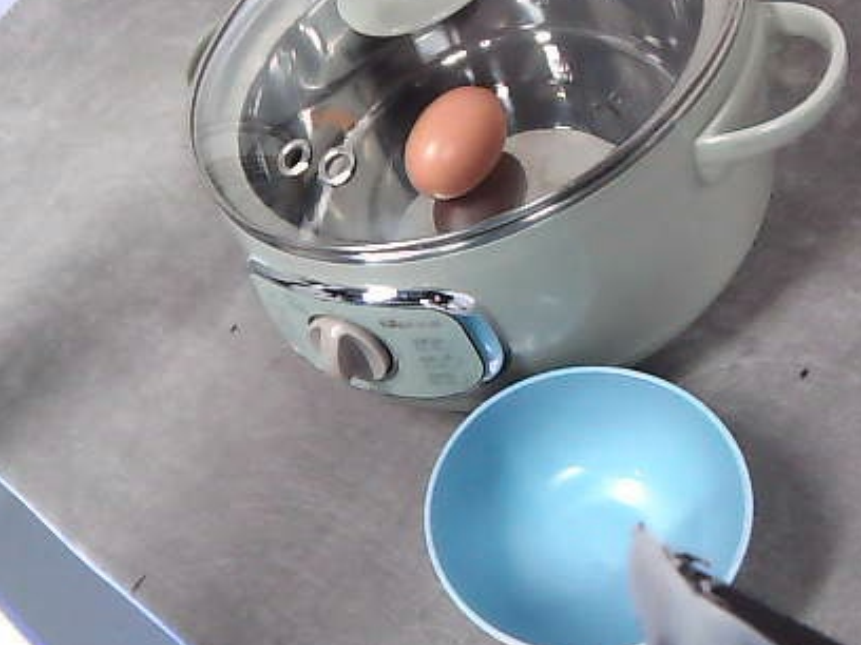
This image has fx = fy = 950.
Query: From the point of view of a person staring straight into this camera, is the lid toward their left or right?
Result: Left
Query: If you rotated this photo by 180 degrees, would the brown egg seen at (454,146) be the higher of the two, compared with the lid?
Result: Yes
